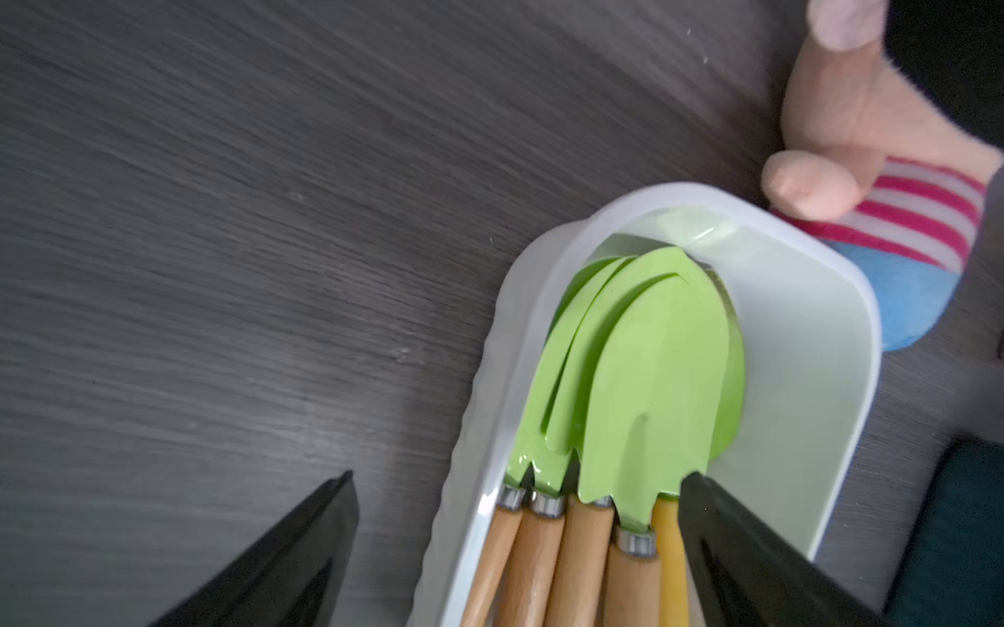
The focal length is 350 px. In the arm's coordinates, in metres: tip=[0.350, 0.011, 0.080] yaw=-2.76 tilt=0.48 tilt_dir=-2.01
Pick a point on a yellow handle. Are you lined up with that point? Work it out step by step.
Yellow handle: pixel (664, 527)
Spot straight below the gripper: (461, 405)
Offset right in the picture ≈ 0.081 m
Offset up in the picture ≈ -0.052 m
Picture right, in the arm's axes = (cos(yaw), sin(yaw)) = (cos(-2.76), sin(-2.76)) = (-0.928, -0.372)
Picture up, in the arm's axes = (-sin(yaw), cos(yaw)) = (0.372, -0.928)
Move = offset right * picture right + offset up * picture up = 0.081 * (-0.928, -0.372) + (-0.052) * (0.372, -0.928) = (-0.095, 0.018) m
Target = tip + move = (0.350, 0.011) + (-0.095, 0.018) = (0.255, 0.029) m
Distance to move = sqrt((-0.095)^2 + 0.018^2) = 0.097 m
Lined up (within 0.02 m)? 0.097 >= 0.02, so no
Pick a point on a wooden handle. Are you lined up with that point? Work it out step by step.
Wooden handle: pixel (573, 602)
Spot straight below the gripper: (461, 405)
Offset right in the picture ≈ 0.037 m
Offset up in the picture ≈ -0.072 m
Picture right, in the arm's axes = (cos(yaw), sin(yaw)) = (cos(-2.76), sin(-2.76)) = (-0.928, -0.372)
Picture up, in the arm's axes = (-sin(yaw), cos(yaw)) = (0.372, -0.928)
Move = offset right * picture right + offset up * picture up = 0.037 * (-0.928, -0.372) + (-0.072) * (0.372, -0.928) = (-0.061, 0.053) m
Target = tip + move = (0.350, 0.011) + (-0.061, 0.053) = (0.289, 0.064) m
Distance to move = sqrt((-0.061)^2 + 0.053^2) = 0.081 m
Lined up (within 0.02 m)? 0.081 >= 0.02, so no
